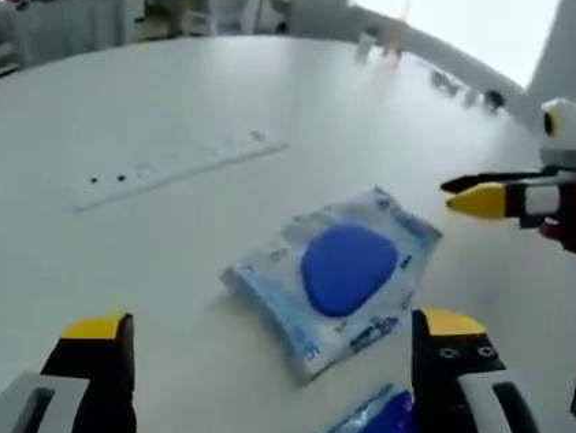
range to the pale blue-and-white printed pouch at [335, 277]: 24.9 cm
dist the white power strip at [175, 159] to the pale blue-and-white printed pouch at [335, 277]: 22.9 cm
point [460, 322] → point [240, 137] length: 35.6 cm
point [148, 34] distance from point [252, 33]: 192.4 cm
